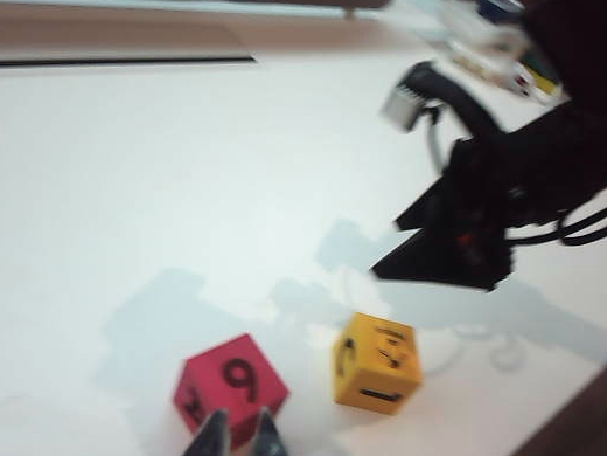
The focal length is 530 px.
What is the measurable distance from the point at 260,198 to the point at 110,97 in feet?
0.659

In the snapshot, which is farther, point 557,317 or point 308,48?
point 308,48

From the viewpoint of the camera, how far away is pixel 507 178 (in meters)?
0.329

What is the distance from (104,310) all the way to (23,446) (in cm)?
10.5

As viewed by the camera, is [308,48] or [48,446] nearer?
[48,446]

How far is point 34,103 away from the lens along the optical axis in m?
0.520

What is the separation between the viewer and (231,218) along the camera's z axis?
1.668 ft

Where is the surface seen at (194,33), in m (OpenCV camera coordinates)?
(-0.154, -0.275, 0.744)

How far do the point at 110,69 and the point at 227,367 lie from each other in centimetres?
42.0

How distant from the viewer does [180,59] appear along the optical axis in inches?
26.83

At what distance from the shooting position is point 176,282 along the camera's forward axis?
43.3 cm

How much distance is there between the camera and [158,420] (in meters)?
0.350

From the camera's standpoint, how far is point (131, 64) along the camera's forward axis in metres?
0.631

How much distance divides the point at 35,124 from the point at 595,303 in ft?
2.071

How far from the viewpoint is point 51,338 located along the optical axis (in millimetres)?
362

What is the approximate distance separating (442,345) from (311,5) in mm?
656

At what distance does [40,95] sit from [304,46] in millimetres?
445

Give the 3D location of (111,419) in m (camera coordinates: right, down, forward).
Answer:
(-0.123, 0.122, 0.340)

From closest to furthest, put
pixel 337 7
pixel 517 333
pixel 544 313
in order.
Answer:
pixel 517 333 < pixel 544 313 < pixel 337 7

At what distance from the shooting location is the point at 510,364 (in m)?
0.502

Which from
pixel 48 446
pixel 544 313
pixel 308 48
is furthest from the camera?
pixel 308 48

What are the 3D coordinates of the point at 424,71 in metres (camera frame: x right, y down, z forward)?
(0.079, -0.102, 0.347)
